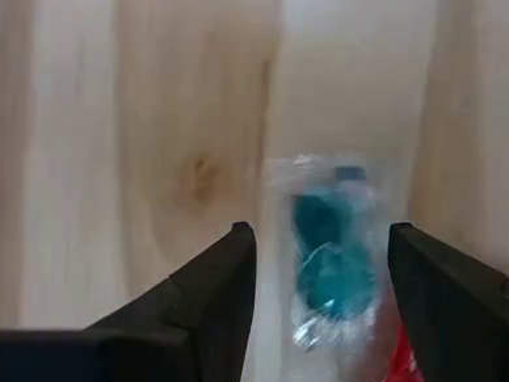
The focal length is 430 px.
In the wrist camera image, does the gripper need to move up or down to point straight at the blue twist-wrapped candy at <331, 259>?
A. up
B. down
Answer:
B
Estimate how far the blue twist-wrapped candy at <331, 259> sits to the left or right of the gripper tips. In cm, please.
Answer:
0.4 centimeters to the right
Compute the distance along the gripper's forward axis from the finger tips to the blue twist-wrapped candy at <331, 259>. In cm, please.
Answer:
1.8 centimeters
